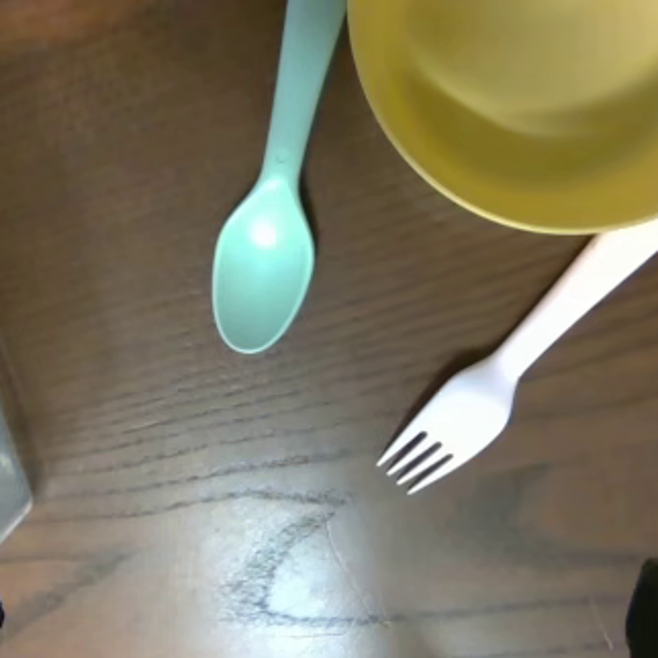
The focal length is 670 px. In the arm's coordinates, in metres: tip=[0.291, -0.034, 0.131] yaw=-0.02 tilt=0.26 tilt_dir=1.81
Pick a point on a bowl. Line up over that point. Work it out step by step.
Bowl: pixel (575, 111)
Spot straight below the gripper: (332, 390)
Error right in the image ≈ 0.075 m
Error up in the image ≈ 0.093 m
Image right, in the arm's axes = (cos(yaw), sin(yaw)) = (cos(-0.02), sin(-0.02)) = (1.000, -0.020)
Image up, in the arm's axes = (-sin(yaw), cos(yaw)) = (0.020, 1.000)
Move = error right · image right + error up · image up = 0.075 · (1.000, -0.020) + 0.093 · (0.020, 1.000) = (0.077, 0.091) m
New position = tip + move = (0.291, -0.034) + (0.077, 0.091) = (0.368, 0.057) m
Distance to move = √(0.077² + 0.091²) = 0.119 m
Lined up before the move (within 0.02 m)? 0.119 ≥ 0.02, so no
